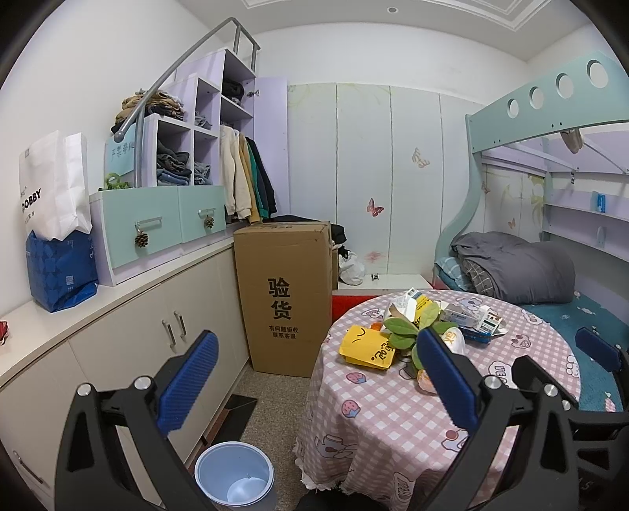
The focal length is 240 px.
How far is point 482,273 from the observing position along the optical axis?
110.6cm

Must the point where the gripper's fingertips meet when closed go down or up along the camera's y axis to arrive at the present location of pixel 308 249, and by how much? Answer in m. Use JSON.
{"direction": "up", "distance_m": 0.090}

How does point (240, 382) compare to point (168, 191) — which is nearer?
point (168, 191)

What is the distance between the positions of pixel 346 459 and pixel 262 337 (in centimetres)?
96.4

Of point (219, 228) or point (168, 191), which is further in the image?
point (219, 228)

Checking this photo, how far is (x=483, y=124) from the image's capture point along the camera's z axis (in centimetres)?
113.7

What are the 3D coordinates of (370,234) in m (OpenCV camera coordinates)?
(0.395, -0.203, 1.720)

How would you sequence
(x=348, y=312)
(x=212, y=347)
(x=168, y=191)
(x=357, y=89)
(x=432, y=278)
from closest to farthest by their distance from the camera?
(x=212, y=347) → (x=348, y=312) → (x=168, y=191) → (x=357, y=89) → (x=432, y=278)

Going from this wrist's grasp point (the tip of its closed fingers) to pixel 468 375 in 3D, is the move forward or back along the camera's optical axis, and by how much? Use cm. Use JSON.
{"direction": "back", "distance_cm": 6.2}

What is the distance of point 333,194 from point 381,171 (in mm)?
388

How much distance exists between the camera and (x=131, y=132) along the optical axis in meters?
0.644

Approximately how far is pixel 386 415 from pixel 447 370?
9.81 inches

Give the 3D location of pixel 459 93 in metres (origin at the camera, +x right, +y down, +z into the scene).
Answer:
(1.134, -1.335, 1.311)

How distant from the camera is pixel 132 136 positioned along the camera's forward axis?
2.134 ft

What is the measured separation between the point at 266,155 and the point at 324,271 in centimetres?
100.9

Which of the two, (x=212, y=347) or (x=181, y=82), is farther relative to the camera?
(x=181, y=82)

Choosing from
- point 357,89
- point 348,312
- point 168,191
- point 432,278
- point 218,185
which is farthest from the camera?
point 432,278

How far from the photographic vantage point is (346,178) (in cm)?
163.3

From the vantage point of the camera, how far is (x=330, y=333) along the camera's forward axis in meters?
0.475

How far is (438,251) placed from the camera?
165.7 cm

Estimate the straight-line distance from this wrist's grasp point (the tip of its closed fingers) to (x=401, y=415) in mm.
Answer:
240

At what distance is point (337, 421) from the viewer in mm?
292

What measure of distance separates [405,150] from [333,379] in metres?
1.651

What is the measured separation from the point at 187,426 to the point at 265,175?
4.720 feet

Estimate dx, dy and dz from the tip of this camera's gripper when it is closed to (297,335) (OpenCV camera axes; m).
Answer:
(-0.097, 0.338, 1.066)

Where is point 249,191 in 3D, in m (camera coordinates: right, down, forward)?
(-0.366, -0.386, 1.241)

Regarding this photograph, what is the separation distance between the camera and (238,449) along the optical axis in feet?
1.906
